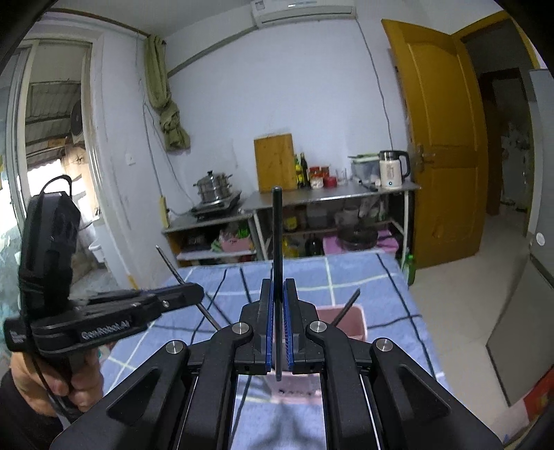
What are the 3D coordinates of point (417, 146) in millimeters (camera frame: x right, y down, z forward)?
(934, -571, 1095)

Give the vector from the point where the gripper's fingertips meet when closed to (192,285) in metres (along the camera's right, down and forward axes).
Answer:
(-0.071, 0.008, 0.039)

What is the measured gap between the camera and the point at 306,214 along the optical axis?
1.642 m

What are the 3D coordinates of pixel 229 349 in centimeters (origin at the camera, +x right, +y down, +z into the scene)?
(-1.7, 4.3, 6.8)

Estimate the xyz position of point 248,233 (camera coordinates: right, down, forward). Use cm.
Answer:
(-18.2, 0.0, 144.1)

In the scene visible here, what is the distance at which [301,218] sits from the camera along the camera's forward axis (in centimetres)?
166.9

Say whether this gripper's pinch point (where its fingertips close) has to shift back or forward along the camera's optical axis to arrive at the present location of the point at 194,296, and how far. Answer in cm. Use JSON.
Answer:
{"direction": "forward", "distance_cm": 3.7}

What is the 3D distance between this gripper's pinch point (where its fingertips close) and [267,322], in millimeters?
44

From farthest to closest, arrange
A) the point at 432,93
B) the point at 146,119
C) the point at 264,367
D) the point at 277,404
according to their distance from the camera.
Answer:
1. the point at 146,119
2. the point at 432,93
3. the point at 277,404
4. the point at 264,367

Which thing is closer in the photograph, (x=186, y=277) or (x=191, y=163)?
(x=186, y=277)

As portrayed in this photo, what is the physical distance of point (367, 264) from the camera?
0.573m

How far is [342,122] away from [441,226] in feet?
3.654

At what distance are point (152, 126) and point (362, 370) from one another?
6.152 ft

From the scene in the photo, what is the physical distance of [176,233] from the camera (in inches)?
61.20

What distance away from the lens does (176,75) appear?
1.393m

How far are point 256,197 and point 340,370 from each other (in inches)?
62.67

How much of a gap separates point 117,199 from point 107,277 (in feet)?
6.526

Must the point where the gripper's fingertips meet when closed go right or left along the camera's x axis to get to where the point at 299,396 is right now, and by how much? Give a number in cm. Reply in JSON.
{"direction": "right", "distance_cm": 3.7}

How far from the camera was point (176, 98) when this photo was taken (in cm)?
148.4

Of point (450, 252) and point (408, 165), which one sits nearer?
point (408, 165)

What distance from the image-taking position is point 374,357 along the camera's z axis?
62mm

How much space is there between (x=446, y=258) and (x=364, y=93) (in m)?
1.503

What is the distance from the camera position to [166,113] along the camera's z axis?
4.661 feet

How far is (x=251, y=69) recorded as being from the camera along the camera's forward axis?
134.9 cm

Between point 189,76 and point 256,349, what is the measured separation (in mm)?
2094

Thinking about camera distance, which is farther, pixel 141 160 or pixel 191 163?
pixel 191 163

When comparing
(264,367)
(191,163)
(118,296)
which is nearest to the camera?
(264,367)
